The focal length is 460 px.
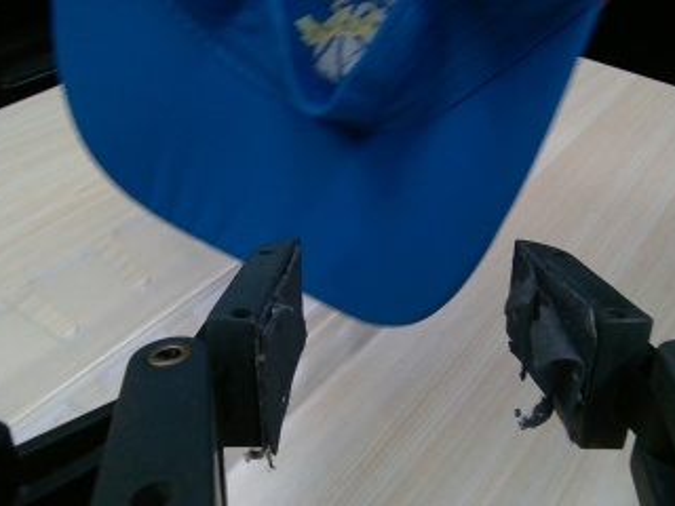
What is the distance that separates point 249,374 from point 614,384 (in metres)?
0.06

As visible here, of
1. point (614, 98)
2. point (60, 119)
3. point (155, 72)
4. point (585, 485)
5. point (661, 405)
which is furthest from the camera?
point (60, 119)

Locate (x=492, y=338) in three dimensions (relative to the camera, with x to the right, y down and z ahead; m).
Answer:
(0.083, 0.046, 0.239)

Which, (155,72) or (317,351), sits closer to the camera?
(155,72)

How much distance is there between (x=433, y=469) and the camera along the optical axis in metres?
0.20

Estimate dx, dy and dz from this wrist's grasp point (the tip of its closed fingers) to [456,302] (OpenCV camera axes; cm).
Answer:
(5.0, 2.1, 14.2)

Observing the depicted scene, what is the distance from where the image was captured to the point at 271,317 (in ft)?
0.26

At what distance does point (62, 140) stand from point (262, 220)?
1.006 ft

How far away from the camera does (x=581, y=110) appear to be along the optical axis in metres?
0.37

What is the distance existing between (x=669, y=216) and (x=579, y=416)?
0.28 meters

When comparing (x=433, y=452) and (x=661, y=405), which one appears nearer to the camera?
(x=661, y=405)

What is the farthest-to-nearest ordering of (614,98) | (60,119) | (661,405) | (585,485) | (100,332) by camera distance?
(60,119), (614,98), (100,332), (585,485), (661,405)

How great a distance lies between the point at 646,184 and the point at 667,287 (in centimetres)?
9.3

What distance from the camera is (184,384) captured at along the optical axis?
6.4 centimetres

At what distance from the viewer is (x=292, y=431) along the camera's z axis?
0.22m

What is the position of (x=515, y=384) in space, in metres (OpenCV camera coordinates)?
(0.088, 0.065, 0.220)

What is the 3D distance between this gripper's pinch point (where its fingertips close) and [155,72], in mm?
112

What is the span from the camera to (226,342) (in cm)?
7.4

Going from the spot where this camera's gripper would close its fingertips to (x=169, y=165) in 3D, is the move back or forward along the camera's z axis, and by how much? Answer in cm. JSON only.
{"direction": "forward", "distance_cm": 5.5}

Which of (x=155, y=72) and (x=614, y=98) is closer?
(x=155, y=72)

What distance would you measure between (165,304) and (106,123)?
0.12m

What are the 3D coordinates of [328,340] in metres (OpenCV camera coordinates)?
(-0.005, 0.047, 0.246)

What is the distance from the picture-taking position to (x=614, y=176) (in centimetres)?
31.4

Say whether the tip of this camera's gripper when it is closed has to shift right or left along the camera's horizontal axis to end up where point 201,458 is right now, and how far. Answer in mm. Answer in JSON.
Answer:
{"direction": "left", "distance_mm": 33}

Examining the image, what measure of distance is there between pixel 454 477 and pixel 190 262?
172 millimetres

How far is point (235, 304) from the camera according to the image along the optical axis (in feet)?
0.26

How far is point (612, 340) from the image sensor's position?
0.225 ft
